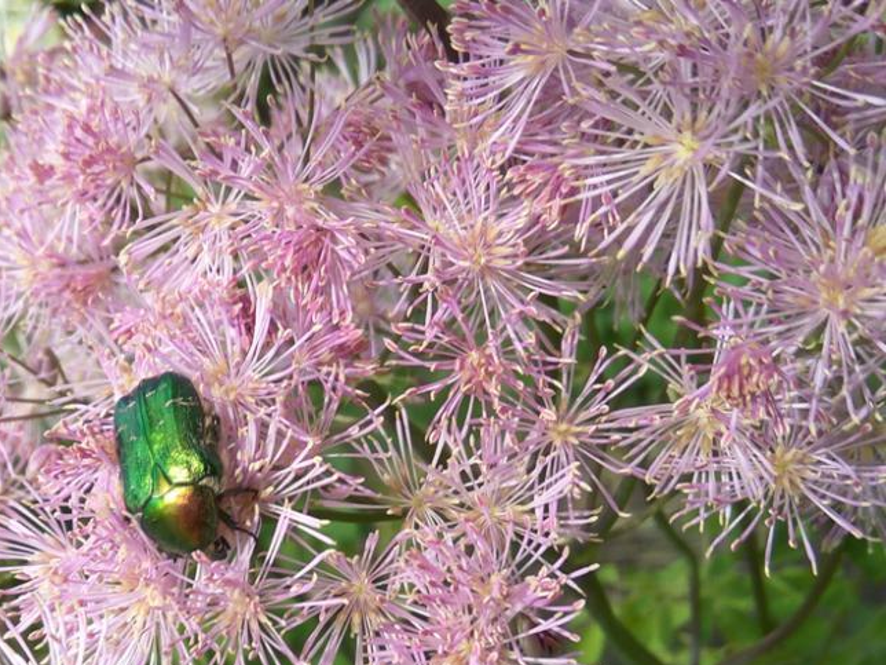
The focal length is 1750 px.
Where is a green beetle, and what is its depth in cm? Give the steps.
Location: (172, 466)
Opposite edges: (150, 377), (193, 551)
Apparent size = sqrt((193 - 150)**2 + (551 - 377)**2) = 179 px
Physical size ~ 1.6 cm
Distance from the camera = focal length * physical size / apparent size = 1750 * 1.6 / 179 = 15.6 cm
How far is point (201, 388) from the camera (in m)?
0.166
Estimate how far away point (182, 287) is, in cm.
17.0
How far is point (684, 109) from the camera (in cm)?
15.3
